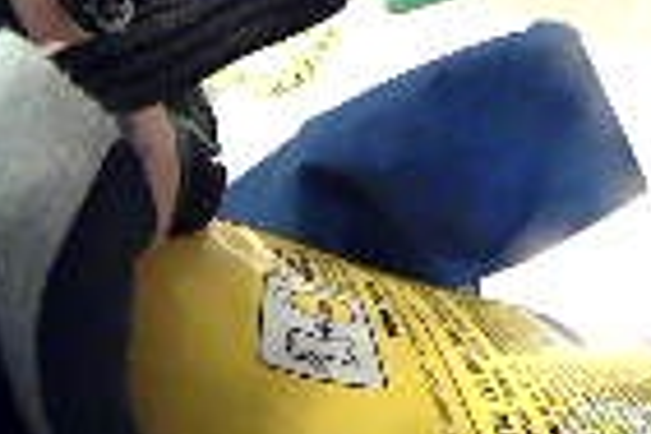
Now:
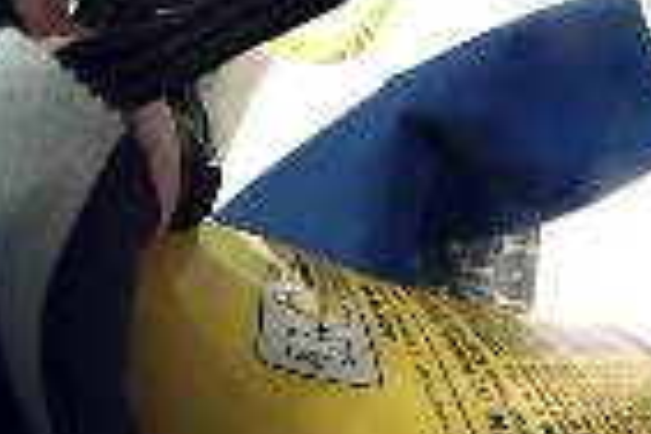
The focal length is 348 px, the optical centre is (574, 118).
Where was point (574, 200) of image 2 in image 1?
[516, 246]
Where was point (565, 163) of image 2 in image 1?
[499, 214]
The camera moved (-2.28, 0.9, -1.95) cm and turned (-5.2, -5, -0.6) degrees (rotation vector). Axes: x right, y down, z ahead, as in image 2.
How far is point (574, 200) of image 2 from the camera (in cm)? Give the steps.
In image 1: (516, 246)
Lens distortion: too large to triangulate
Depth ≈ 26.1 cm
